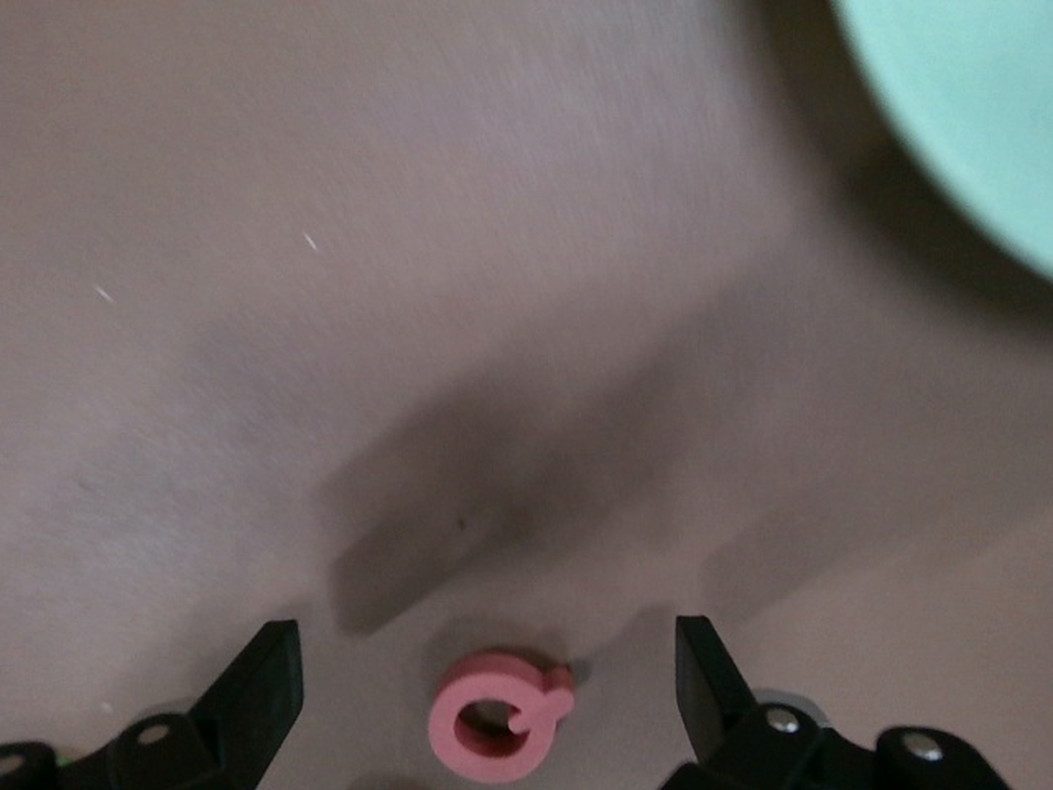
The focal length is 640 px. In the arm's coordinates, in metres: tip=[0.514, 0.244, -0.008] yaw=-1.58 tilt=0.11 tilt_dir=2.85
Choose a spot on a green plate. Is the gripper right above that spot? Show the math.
Green plate: at (960, 69)
Going straight down, the gripper lands at: (488, 629)
Error right in the picture ~ 0.098 m
Error up in the picture ~ 0.129 m
Picture right, in the arm's axes = (cos(yaw), sin(yaw)) = (cos(-1.58), sin(-1.58)) = (-0.009, -1.000)
Picture up, in the arm's axes = (-sin(yaw), cos(yaw)) = (1.000, -0.009)
Move = error right * picture right + error up * picture up = 0.098 * (-0.009, -1.000) + 0.129 * (1.000, -0.009) = (0.128, -0.099) m
Goal = tip + move = (0.514, 0.244) + (0.128, -0.099) = (0.642, 0.145) m
Distance to move = sqrt(0.128**2 + (-0.099)**2) = 0.162 m
Lined up (within 0.02 m)? 0.162 >= 0.02, so no
